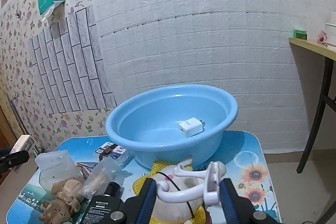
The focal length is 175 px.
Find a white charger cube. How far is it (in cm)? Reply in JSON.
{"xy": [190, 126], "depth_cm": 38.4}
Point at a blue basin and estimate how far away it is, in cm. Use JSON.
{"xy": [172, 126], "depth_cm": 43.3}
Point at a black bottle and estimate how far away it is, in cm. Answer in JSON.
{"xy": [100, 209], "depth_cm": 22.4}
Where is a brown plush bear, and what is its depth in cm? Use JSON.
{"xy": [61, 203], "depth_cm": 21.0}
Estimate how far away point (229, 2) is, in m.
0.54
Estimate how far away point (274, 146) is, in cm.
92.8
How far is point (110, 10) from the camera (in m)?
0.59
